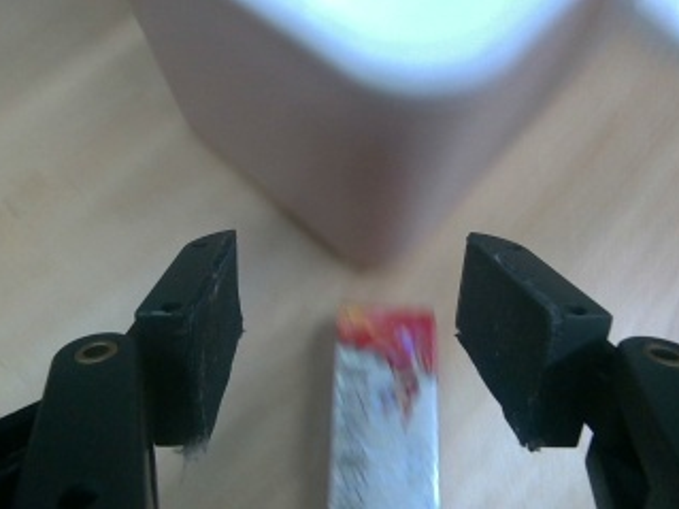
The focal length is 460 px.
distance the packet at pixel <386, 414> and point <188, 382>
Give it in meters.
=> 0.115 m
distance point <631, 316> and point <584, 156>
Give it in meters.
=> 0.083 m
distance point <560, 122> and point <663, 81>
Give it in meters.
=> 0.066 m
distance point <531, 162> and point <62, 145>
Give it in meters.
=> 0.250 m
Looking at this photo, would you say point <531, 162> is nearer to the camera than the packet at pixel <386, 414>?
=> No
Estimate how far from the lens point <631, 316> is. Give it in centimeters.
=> 21.4 cm
